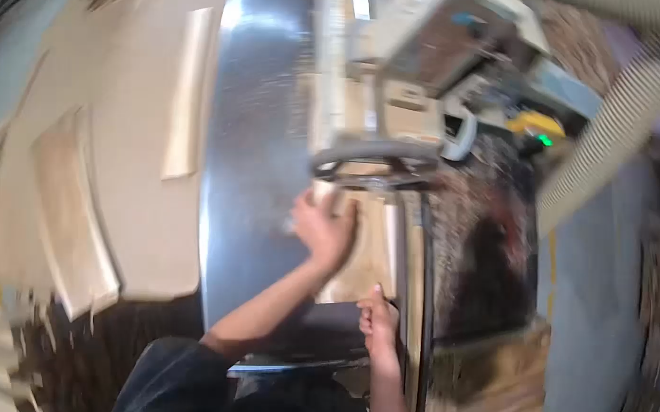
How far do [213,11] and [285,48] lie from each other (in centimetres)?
26.6

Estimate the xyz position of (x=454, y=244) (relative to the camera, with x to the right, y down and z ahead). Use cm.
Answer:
(29.8, 8.8, 64.8)

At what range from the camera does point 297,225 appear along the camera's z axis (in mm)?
547

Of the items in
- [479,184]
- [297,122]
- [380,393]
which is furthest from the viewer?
[479,184]

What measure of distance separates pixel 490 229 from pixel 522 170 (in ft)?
0.77

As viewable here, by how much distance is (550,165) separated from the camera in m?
0.71

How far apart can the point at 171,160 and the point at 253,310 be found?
39.9cm

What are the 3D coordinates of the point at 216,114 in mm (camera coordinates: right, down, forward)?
(-250, -207, 594)

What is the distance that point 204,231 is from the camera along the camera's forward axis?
0.56 meters

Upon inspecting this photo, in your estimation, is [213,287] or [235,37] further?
[235,37]

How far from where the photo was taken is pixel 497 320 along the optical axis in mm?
651

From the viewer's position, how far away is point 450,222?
0.65 meters

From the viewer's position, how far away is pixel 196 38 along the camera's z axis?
1.990ft

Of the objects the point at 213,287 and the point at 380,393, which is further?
the point at 213,287

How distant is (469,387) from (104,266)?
127.7 cm

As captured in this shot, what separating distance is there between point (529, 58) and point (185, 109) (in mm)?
725

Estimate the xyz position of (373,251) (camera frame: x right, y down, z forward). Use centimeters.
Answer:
(8.9, 9.2, 59.1)

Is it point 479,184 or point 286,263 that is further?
point 479,184

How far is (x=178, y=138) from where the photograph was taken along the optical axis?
582mm

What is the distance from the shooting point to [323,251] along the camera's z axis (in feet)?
1.64

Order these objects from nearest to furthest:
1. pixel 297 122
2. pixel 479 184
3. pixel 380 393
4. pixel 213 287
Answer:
pixel 380 393 < pixel 213 287 < pixel 297 122 < pixel 479 184

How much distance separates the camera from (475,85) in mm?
439

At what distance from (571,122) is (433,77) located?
43.5 centimetres
